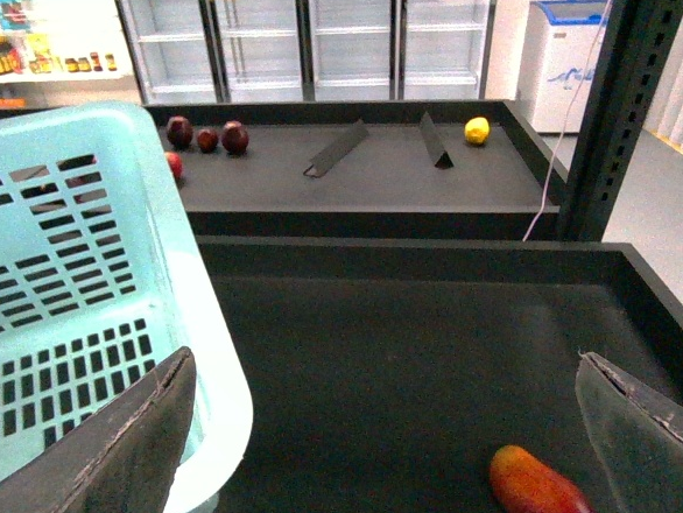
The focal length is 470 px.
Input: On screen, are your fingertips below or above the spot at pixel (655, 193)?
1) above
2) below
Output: 2
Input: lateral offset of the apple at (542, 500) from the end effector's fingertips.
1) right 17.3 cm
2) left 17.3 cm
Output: 1
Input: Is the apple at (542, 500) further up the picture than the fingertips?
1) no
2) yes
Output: 1
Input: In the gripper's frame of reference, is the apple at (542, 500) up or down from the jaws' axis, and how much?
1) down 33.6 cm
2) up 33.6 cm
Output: 1
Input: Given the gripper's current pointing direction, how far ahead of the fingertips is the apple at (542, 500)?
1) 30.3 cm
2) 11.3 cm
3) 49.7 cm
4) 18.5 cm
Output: 4
